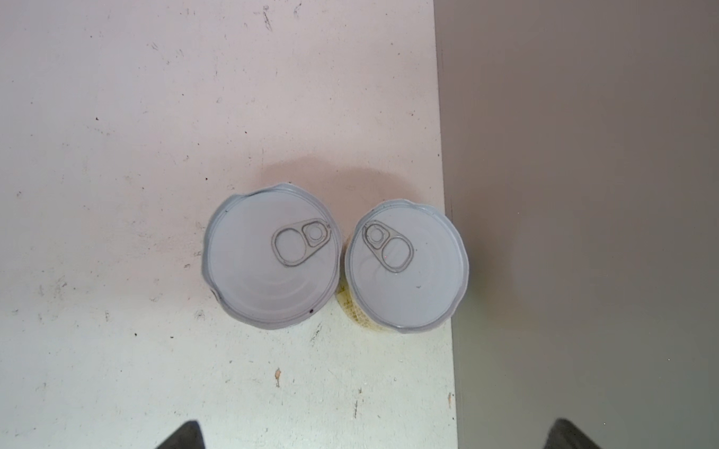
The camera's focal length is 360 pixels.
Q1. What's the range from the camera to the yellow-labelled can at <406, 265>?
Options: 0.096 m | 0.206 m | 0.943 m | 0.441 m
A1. 0.206 m

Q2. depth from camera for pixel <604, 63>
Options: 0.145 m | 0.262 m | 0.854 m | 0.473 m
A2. 0.145 m

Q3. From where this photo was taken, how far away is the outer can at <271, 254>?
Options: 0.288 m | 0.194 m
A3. 0.194 m

